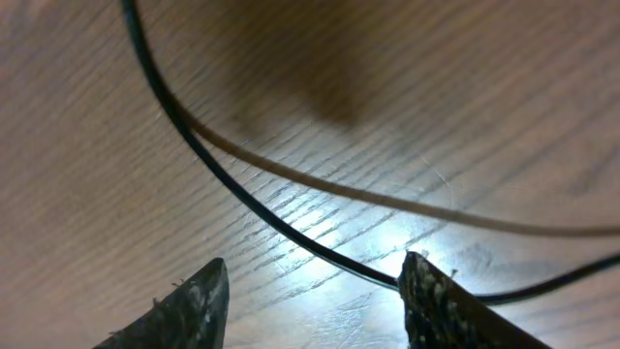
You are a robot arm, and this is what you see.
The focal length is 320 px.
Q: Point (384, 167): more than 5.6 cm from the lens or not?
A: yes
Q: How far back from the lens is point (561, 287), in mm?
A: roughly 148 mm
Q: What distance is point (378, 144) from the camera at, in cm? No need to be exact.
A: roughly 13 cm
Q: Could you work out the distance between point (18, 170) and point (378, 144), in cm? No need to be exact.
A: roughly 16 cm
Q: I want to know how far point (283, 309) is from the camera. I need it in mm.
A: roughly 164 mm
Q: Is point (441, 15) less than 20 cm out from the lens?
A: yes
